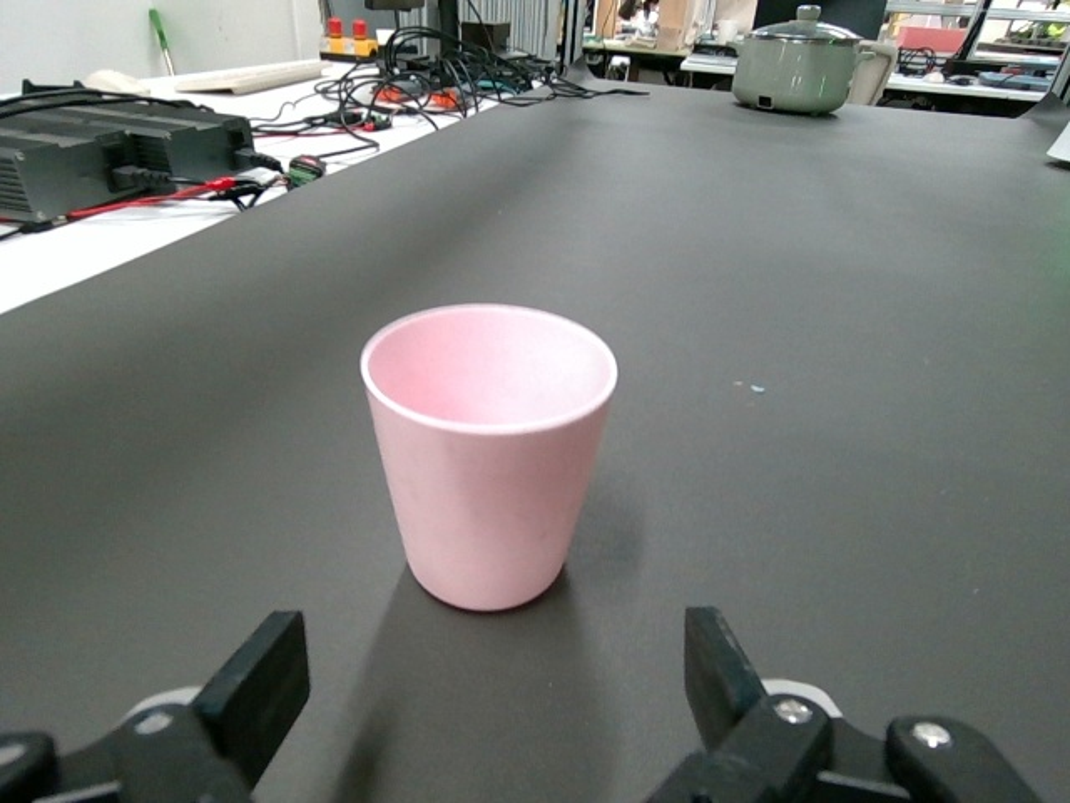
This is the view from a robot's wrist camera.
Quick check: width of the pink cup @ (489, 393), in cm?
6.5 cm.
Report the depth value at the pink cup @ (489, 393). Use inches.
9.0 in.
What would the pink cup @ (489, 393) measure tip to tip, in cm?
10.1 cm.
